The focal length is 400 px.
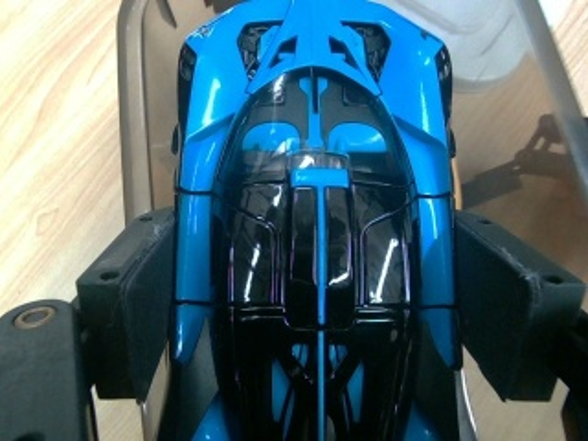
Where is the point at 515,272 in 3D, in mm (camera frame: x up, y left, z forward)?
(-9, -39, 72)

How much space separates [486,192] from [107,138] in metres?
0.257

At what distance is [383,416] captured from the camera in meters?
0.079

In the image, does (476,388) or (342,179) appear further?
(476,388)

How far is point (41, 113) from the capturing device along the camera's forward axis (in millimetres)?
280

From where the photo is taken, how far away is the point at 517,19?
310mm

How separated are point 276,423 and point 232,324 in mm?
21

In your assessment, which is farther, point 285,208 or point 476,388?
point 476,388

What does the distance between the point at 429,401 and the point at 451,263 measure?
2.9 centimetres

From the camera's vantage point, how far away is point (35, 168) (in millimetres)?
270

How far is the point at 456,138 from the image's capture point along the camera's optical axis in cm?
28.7

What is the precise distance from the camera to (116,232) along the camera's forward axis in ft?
0.860

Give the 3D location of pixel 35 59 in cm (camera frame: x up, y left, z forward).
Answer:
(12.2, 19.6, 29.0)

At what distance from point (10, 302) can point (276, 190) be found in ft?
0.832

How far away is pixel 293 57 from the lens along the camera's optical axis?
9.2 centimetres

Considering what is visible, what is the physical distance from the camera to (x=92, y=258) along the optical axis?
258mm

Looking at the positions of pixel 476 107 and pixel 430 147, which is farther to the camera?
pixel 476 107

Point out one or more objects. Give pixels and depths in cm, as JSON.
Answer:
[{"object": "blue car", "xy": [315, 212], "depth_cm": 8.0}]
